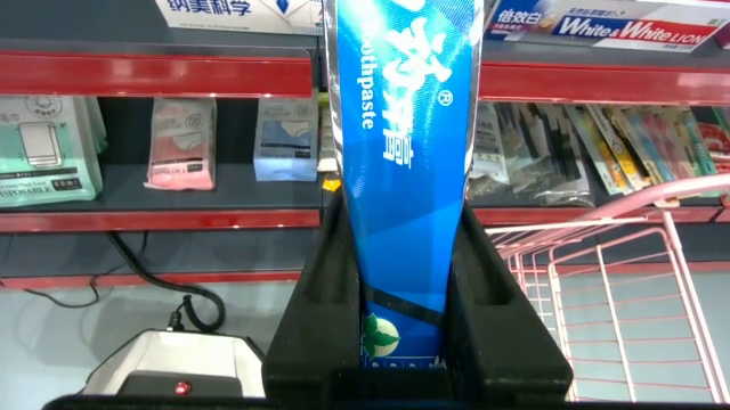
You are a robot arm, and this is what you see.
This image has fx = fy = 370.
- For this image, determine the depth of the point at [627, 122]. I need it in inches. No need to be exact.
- around 32in
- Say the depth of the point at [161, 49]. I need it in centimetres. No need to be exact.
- around 32cm
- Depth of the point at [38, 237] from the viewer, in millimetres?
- around 1019mm
